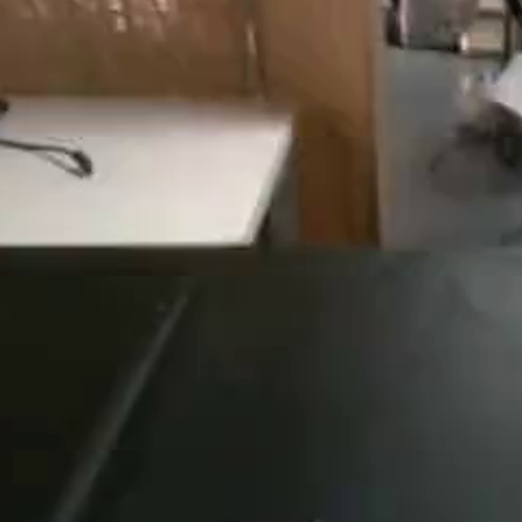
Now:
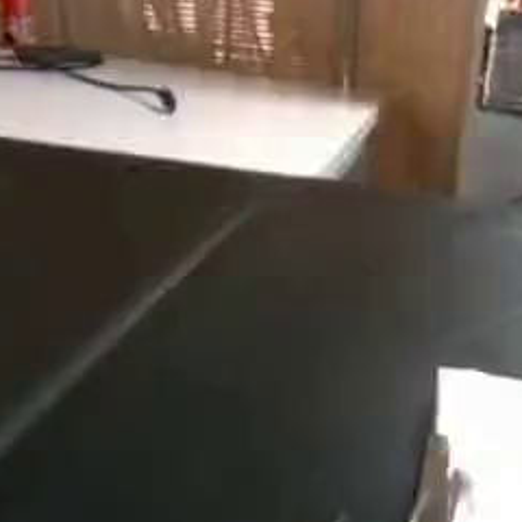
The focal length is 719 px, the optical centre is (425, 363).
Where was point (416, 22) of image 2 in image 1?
[316, 30]
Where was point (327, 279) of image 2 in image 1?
[266, 376]
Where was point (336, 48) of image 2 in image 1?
[240, 58]
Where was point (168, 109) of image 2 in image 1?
[85, 171]
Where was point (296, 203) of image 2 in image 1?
[227, 282]
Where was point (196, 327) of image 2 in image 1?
[156, 460]
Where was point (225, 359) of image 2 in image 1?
[187, 494]
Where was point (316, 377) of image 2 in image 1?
[269, 498]
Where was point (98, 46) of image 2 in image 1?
out of view
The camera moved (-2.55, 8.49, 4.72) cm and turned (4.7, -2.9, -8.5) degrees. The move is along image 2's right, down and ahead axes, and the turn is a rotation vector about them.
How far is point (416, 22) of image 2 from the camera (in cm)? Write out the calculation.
In image 1: (316, 30)
Lens distortion: small
Corrected for the turn = (316, 30) rotated by (-4.7, 2.9, 8.5) degrees = (400, 91)
Disparity in y = 91 − 22 = 69 px
Pixels from centre = 91 − 363 = -272 px
Depth = (focal length × move down − pixels from centre × move ahead) ÷ disparity = (719 × 8.49 − (-272) × 4.72) ÷ 69 = (6104.31 − (-1283.84)) ÷ 69 = 7388.15 ÷ 69 = 107.1 cm
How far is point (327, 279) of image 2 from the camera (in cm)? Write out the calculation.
In image 1: (266, 376)
Lens distortion: small
Corrected for the turn = (266, 376) rotated by (-4.7, 2.9, 8.5) degrees = (299, 414)
Disparity in y = 414 − 279 = 135 px
Pixels from centre = 414 − 363 = 51 px
Depth = (focal length × move down − pixels from centre × move ahead) ÷ disparity = (719 × 8.49 − 51 × 4.72) ÷ 135 = (6104.31 − 240.72) ÷ 135 = 5863.59 ÷ 135 = 43.4 cm
